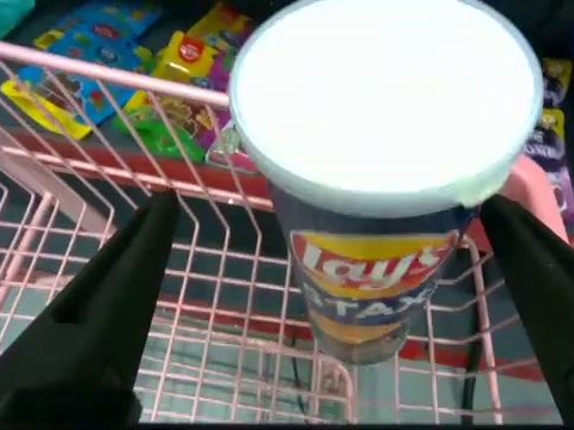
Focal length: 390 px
The camera sees the white lid at column 382, row 108 at a depth of 8.9 centimeters.
The 3D distance between the white lid at column 382, row 108 and the surface at column 543, row 288 comes to 5.9 centimeters.
The distance between the lens and the surface at column 459, row 90 is 8.8 centimeters.
The estimated depth of the surface at column 482, row 111 from the camera is 8.5 centimeters.
Measured point to point, the surface at column 500, row 99 and the surface at column 521, row 128 are 0.9 centimeters apart.
The estimated depth of the surface at column 500, row 99 from the camera is 8.6 centimeters.
